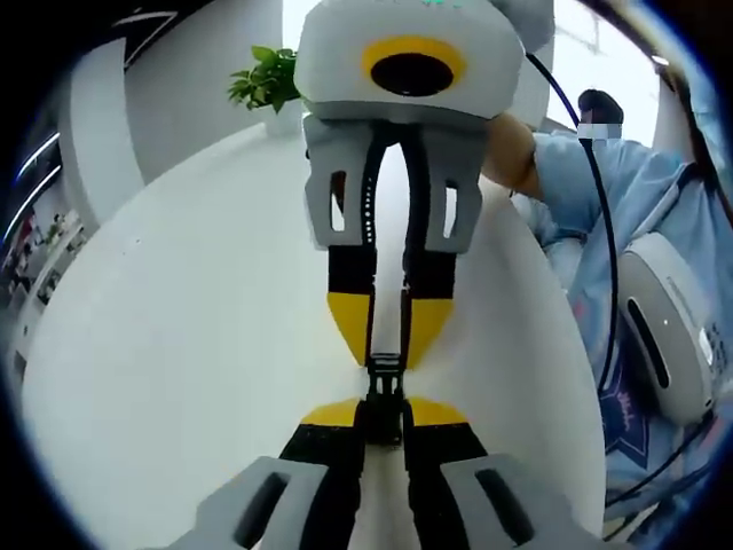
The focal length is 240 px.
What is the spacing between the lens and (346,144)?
0.288 feet

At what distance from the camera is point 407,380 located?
0.133 meters

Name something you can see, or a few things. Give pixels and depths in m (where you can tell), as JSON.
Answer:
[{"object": "potted green plant", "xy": [267, 83]}, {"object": "plastic buckle", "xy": [384, 395], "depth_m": 0.121}]

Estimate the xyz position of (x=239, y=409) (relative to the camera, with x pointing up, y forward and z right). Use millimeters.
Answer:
(-74, 116, -83)

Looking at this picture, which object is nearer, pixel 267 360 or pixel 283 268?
pixel 267 360

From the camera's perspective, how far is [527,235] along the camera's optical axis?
0.237 metres

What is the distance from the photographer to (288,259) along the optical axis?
0.676 feet

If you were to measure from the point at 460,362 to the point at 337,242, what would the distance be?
10.3 cm

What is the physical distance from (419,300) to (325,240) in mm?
50

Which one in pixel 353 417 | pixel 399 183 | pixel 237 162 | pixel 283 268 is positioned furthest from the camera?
pixel 237 162

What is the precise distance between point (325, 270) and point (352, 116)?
13.2 centimetres

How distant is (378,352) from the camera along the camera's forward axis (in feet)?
0.479

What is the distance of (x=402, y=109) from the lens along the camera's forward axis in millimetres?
72

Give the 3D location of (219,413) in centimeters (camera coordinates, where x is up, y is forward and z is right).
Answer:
(-7.8, 11.2, -9.9)

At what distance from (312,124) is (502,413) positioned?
17.8 cm

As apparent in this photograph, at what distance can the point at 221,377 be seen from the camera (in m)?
0.129

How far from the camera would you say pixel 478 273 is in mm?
194

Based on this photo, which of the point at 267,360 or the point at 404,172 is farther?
the point at 404,172
